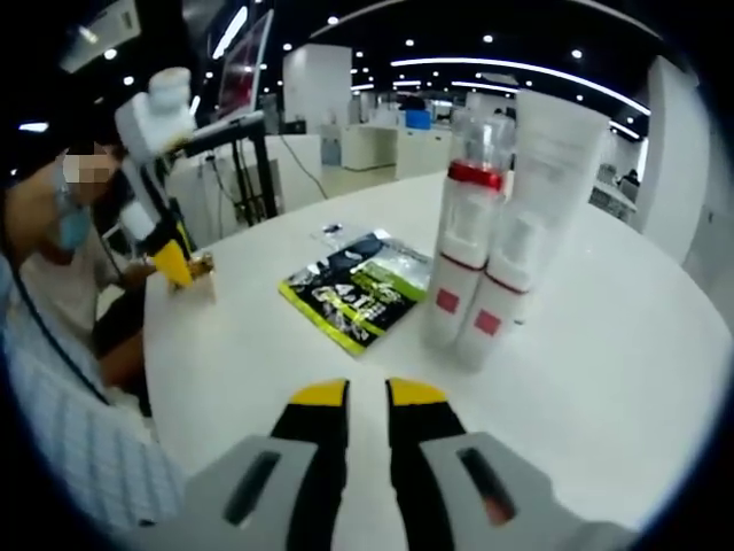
When point (x=407, y=361) and point (x=235, y=300) are compared by camera distance, the farther is point (x=235, y=300).
The depth of point (x=353, y=178) is 2980 mm.
Looking through the camera, point (x=406, y=272) is about 261 mm away.
